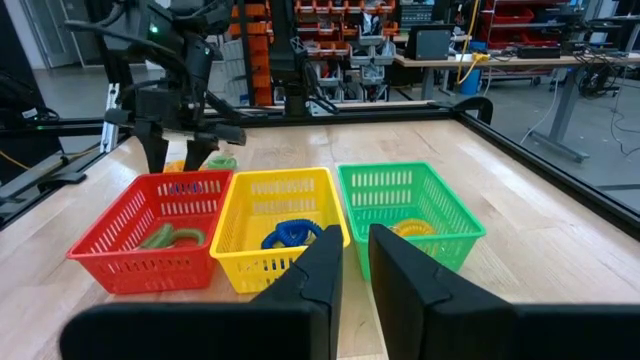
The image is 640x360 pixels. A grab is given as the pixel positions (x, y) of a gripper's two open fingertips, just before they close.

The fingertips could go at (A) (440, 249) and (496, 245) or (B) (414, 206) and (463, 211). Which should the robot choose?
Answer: B

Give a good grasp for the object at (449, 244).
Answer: [[395, 218], [421, 260]]

